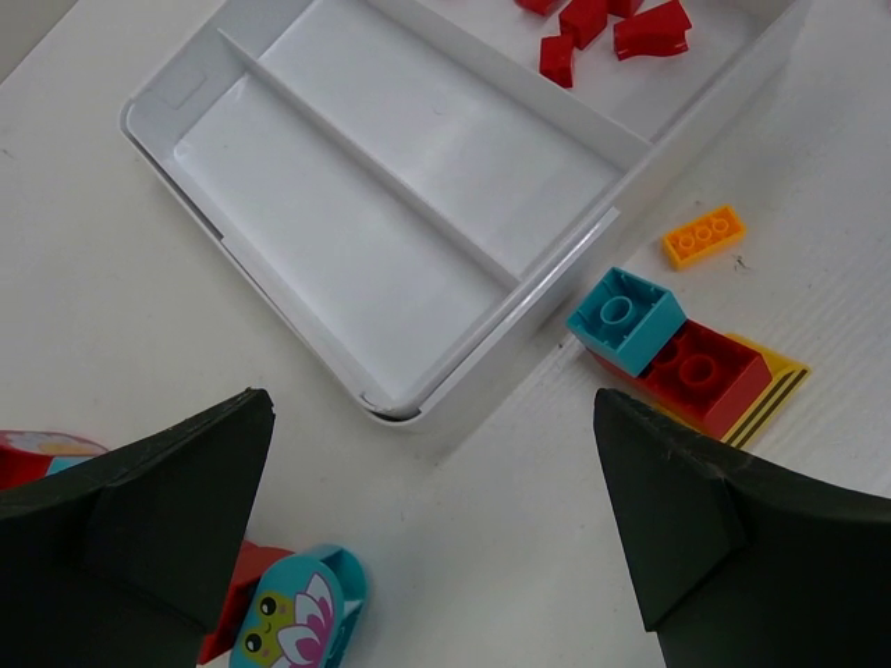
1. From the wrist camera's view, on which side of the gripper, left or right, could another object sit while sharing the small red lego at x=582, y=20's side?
right
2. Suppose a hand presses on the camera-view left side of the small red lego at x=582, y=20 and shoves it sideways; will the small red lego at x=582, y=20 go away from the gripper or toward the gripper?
away from the gripper
